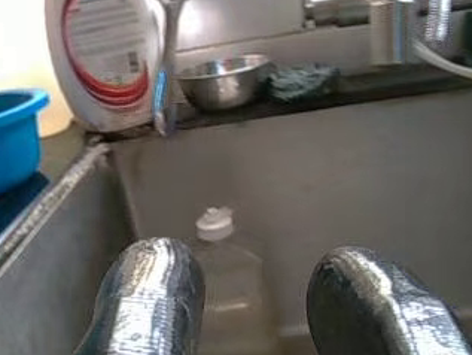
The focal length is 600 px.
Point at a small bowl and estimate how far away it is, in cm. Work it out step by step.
Pixel: (225, 84)
Opposite edges: (183, 91), (268, 76)
Span in pixels = √((268 − 183)² + (91 − 76)²) = 86 px
True span ≈ 7.4 cm
Distance from the camera = focal length × true span ÷ span in pixels = 600 × 7.4 ÷ 86 = 51.6 cm
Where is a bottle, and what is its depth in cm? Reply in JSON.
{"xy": [238, 349], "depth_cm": 53.0}
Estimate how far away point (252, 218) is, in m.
0.549
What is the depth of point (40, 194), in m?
0.394
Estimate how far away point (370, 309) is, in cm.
7.6
